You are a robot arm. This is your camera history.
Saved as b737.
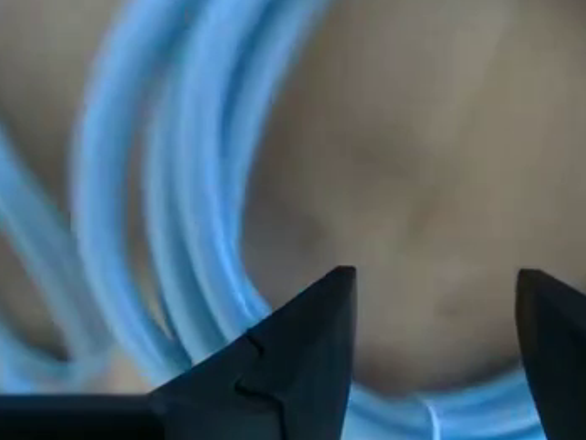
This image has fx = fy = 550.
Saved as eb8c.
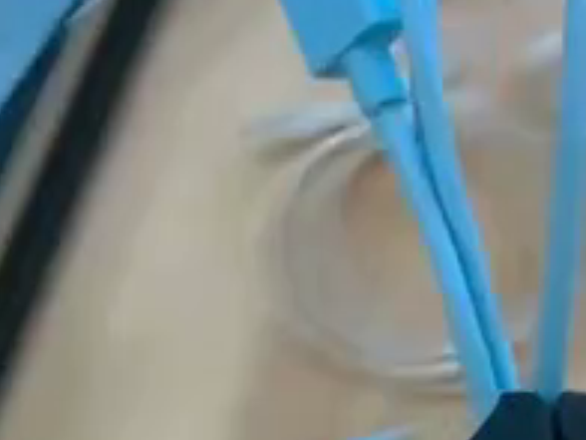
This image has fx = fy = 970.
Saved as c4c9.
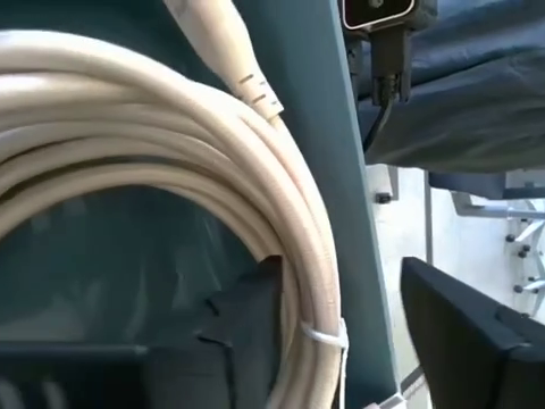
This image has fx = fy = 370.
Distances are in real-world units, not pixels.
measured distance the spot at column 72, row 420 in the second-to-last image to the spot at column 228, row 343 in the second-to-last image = 7.3 cm
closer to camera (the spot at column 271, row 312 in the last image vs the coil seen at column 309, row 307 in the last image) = The spot at column 271, row 312 in the last image
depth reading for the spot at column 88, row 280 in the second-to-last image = 45.6 cm
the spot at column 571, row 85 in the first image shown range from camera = 10.3 cm
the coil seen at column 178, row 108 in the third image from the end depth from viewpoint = 9.6 cm
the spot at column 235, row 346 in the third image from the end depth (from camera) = 7.5 cm
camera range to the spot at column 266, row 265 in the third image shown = 9.7 cm
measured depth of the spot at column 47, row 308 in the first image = 11.6 cm
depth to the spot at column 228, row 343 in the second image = 43.9 cm
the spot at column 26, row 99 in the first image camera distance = 10.2 cm
